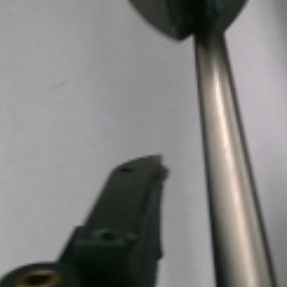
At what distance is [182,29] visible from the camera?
0.310ft

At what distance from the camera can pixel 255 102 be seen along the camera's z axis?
0.529ft

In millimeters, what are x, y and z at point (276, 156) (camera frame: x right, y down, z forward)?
(40, 4, 151)

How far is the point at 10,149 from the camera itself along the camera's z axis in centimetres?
18.5

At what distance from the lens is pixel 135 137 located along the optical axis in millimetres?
171

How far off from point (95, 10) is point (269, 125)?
8.5 cm

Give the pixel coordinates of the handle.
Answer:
(236,203)

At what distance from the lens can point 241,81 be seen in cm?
16.6

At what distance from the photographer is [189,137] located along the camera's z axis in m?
0.164

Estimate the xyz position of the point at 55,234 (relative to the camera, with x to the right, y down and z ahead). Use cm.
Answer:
(-2.7, 2.9, 16.5)

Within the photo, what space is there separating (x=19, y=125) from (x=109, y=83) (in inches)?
1.40

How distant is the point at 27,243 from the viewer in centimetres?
16.7

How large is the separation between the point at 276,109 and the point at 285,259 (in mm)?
47

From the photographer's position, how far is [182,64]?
0.176m
